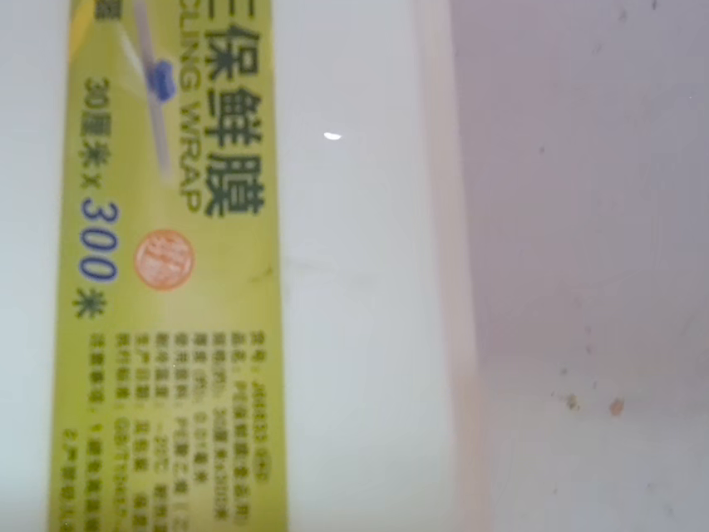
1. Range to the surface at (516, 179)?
about 31.8 cm
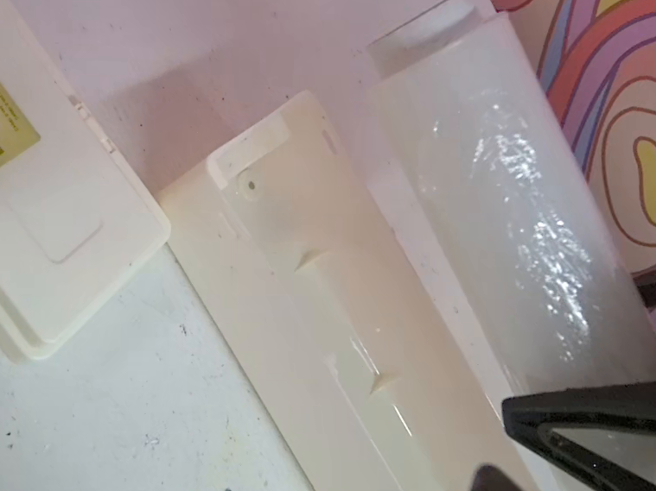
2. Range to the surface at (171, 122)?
about 31.4 cm
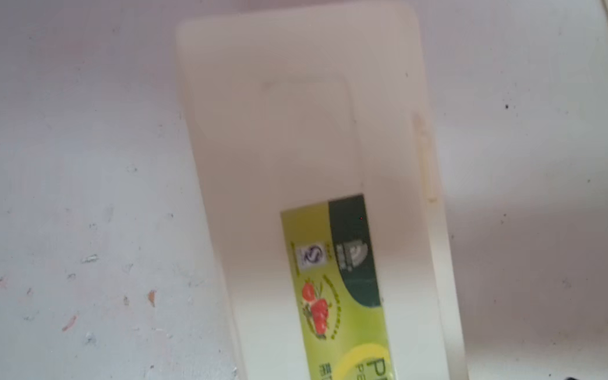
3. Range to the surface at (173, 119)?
about 20.9 cm
